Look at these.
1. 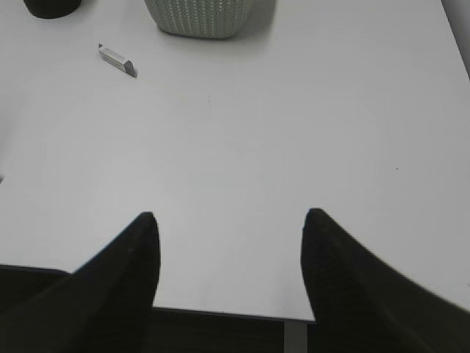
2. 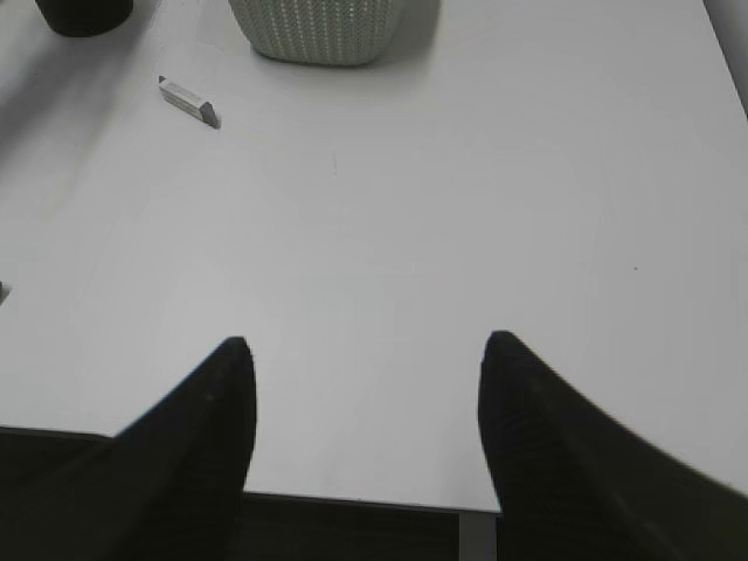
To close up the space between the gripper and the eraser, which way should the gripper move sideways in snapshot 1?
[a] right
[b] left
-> b
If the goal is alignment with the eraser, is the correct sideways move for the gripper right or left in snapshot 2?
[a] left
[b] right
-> a
